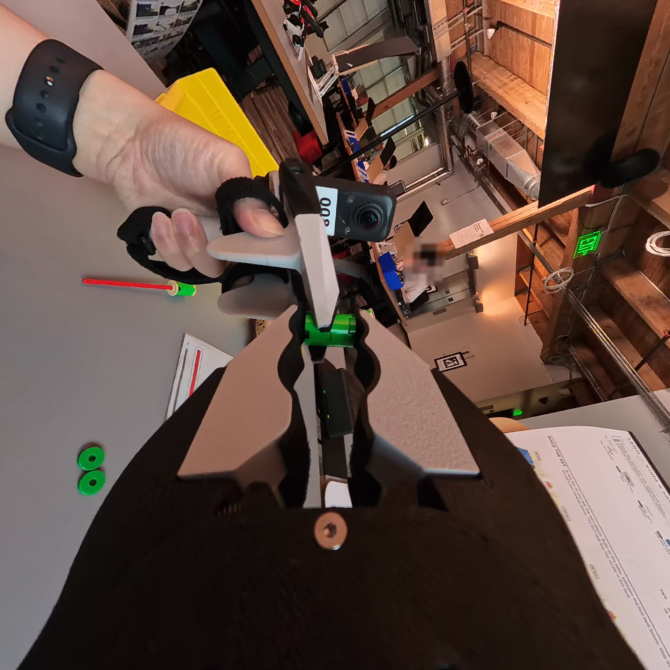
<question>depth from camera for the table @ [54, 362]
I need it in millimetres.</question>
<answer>208 millimetres</answer>
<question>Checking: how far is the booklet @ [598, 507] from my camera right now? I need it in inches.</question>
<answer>15.0 inches</answer>
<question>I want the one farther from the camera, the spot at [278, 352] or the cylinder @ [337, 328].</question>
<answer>The cylinder @ [337, 328]</answer>
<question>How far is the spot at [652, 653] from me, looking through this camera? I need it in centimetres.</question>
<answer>29.9 centimetres</answer>
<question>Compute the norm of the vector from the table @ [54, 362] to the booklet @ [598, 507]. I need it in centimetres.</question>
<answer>62.9 centimetres</answer>
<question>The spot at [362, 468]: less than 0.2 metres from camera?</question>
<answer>Nope</answer>
